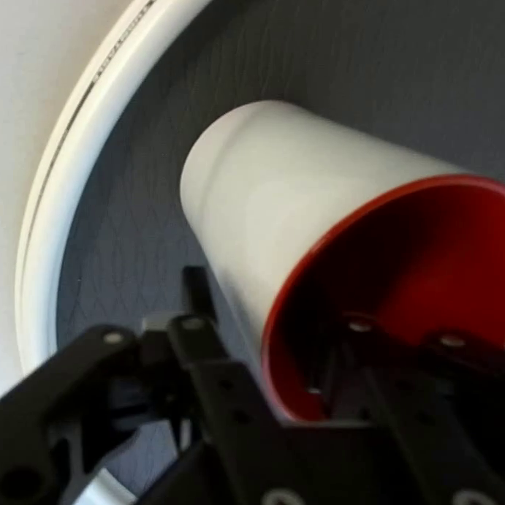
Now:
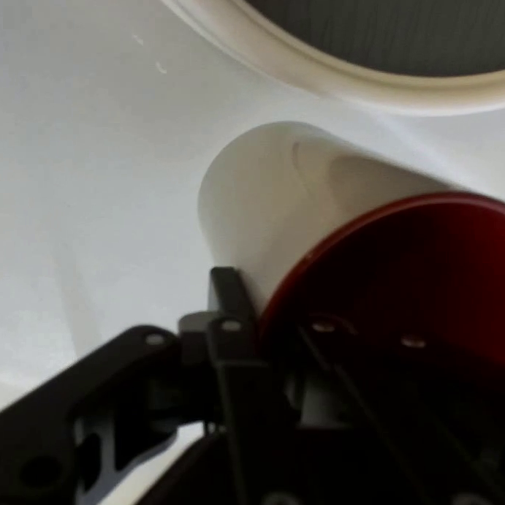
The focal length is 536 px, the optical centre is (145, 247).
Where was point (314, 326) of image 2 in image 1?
on the gripper
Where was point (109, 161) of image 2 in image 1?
out of view
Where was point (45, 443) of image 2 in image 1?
on the gripper
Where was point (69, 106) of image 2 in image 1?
out of view
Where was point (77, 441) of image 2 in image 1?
on the gripper
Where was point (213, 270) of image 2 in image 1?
on the gripper
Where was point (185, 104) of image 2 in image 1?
out of view
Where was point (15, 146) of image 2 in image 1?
out of view
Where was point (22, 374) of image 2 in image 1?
out of view
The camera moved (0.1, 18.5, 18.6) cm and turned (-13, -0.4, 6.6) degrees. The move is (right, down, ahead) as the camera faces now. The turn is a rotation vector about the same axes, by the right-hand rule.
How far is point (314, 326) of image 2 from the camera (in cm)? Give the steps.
Match in image 1: it moves with the camera, so can't triangulate
Depth by eye ~ 12.8 cm
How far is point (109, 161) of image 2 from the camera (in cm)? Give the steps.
Match in image 1: out of view, so can't triangulate
Depth by eye ~ 24.9 cm
